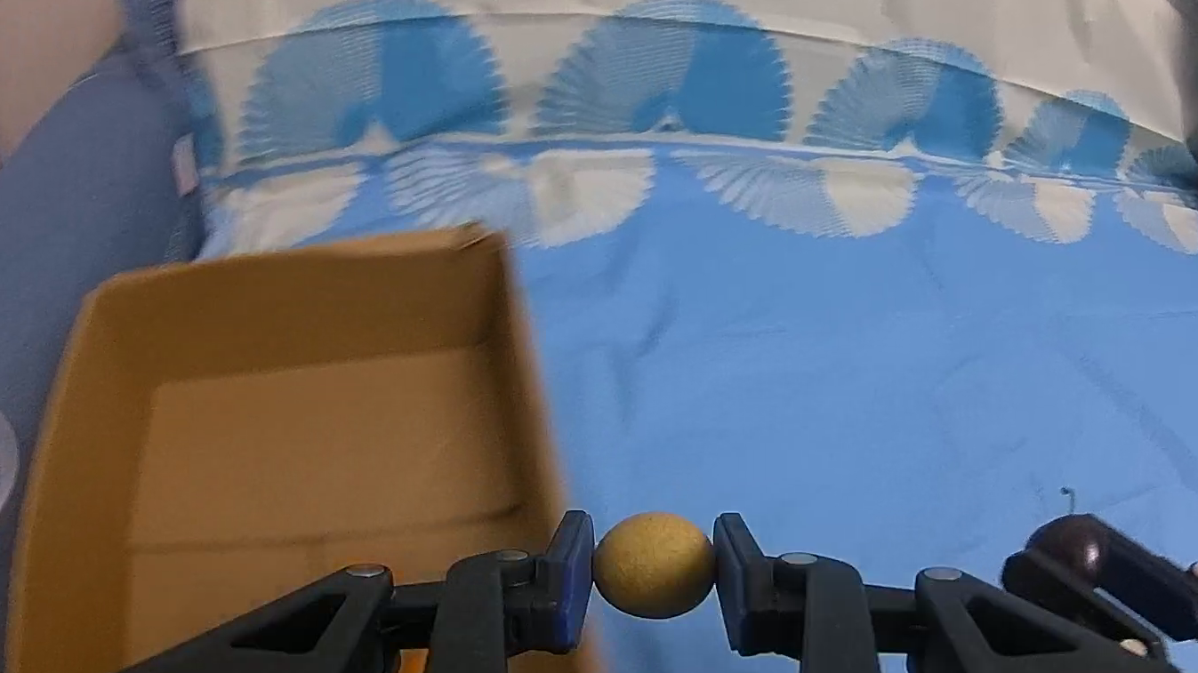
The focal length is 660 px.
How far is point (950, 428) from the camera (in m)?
0.490
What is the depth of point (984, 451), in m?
0.480
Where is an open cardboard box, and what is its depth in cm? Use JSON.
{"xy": [299, 398], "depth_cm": 39.9}
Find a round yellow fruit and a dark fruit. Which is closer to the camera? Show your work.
Round yellow fruit: at (656, 565), depth ≈ 13.2 cm
Dark fruit: at (1070, 544), depth ≈ 15.8 cm
Depths: 13.2 < 15.8
Answer: round yellow fruit
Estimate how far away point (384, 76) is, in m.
0.539
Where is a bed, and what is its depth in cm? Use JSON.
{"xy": [943, 380], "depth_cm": 52.2}
